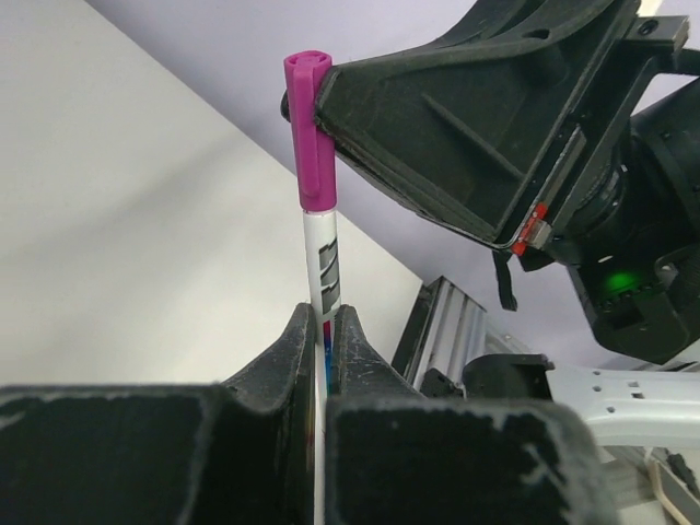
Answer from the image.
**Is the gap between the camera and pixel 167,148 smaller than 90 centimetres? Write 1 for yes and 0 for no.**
1

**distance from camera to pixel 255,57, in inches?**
23.2 inches

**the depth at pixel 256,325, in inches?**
16.7 inches

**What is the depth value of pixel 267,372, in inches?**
3.5 inches

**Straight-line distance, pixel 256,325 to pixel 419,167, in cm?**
32.8 centimetres

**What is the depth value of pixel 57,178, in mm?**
397 millimetres

